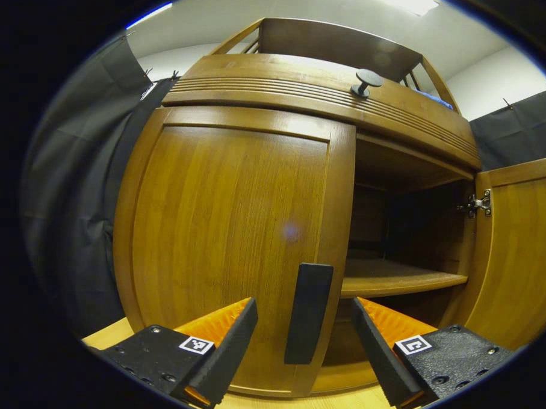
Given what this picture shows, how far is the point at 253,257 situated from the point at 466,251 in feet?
1.211

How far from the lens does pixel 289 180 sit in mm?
203

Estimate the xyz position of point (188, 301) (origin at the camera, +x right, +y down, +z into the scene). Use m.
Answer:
(-0.105, 0.126, 0.184)

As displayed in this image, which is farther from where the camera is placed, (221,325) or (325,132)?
(325,132)

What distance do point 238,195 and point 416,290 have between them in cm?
27.9

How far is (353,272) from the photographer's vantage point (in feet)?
0.992

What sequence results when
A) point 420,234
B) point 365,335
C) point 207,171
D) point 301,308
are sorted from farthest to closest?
point 420,234 → point 207,171 → point 301,308 → point 365,335

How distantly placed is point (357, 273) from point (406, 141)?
260mm

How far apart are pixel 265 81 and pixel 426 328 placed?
335 mm

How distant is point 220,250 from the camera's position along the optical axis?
0.194 meters

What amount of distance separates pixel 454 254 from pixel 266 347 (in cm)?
37.7

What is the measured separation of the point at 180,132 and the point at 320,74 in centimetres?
22.0

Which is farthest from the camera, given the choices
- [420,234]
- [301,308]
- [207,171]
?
[420,234]

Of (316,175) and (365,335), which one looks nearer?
(365,335)

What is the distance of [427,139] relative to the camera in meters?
0.204

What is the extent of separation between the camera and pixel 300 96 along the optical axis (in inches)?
8.32

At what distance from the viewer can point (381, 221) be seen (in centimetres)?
53.1

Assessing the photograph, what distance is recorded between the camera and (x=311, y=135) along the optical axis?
20.5 cm

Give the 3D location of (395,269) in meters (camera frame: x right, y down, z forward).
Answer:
(0.254, 0.160, 0.328)

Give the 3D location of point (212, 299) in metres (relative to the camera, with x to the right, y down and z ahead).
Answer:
(-0.073, 0.119, 0.186)

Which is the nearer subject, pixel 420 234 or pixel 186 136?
pixel 186 136

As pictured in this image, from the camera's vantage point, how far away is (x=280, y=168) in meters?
0.204

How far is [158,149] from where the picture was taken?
0.664ft
